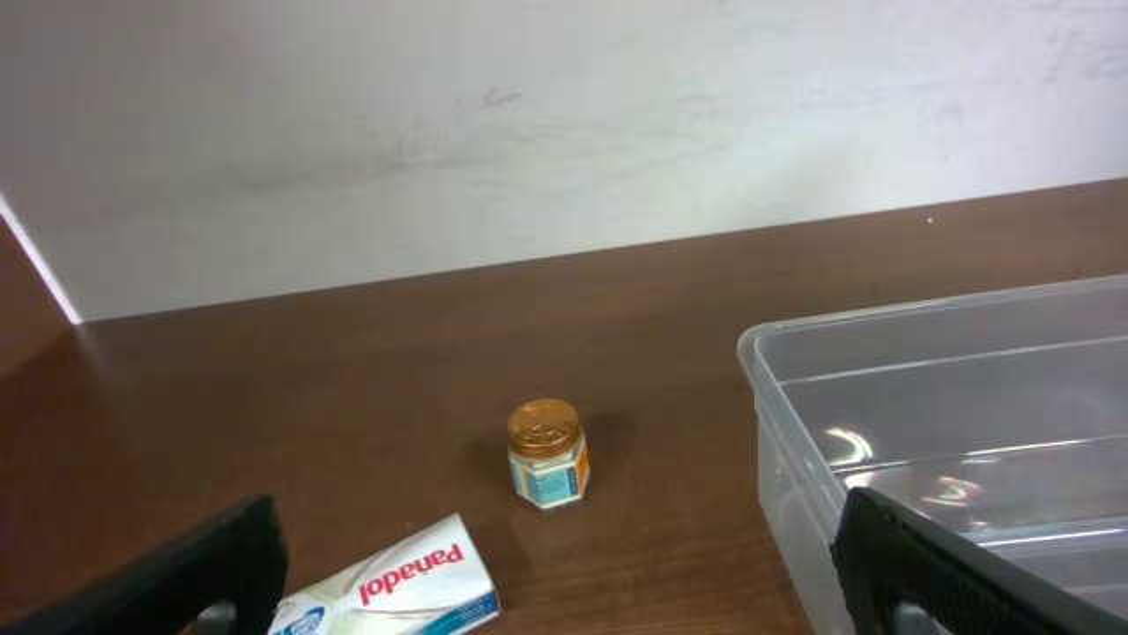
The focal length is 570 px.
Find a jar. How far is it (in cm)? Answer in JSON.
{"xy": [550, 468], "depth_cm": 30.7}
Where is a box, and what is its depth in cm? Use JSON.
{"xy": [945, 403], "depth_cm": 29.7}
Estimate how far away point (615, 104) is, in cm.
57.4
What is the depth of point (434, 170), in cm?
59.7
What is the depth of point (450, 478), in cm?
35.7
